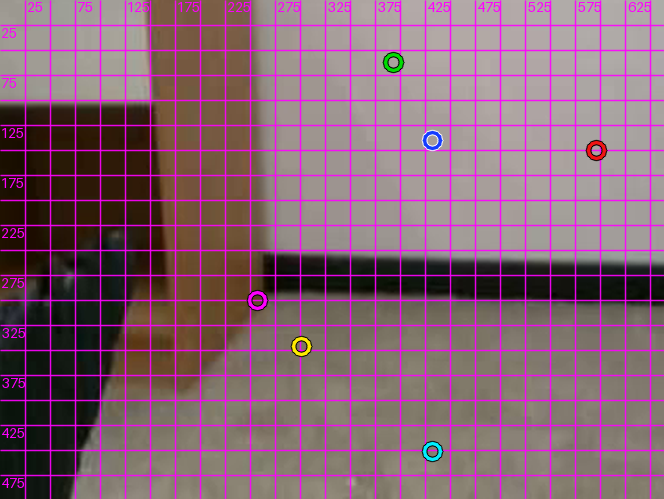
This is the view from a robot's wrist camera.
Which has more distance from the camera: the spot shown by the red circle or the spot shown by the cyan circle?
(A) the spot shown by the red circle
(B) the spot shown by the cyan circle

A

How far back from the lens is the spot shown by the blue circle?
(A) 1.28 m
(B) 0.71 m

A

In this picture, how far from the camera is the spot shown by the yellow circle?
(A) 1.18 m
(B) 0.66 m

A

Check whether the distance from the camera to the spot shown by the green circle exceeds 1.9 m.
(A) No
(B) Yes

A

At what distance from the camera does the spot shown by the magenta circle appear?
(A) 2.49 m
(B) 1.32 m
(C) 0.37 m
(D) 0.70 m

B

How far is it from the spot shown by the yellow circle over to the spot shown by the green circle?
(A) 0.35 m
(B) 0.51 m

A

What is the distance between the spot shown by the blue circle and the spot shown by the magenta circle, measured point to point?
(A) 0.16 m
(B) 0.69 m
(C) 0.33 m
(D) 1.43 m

C

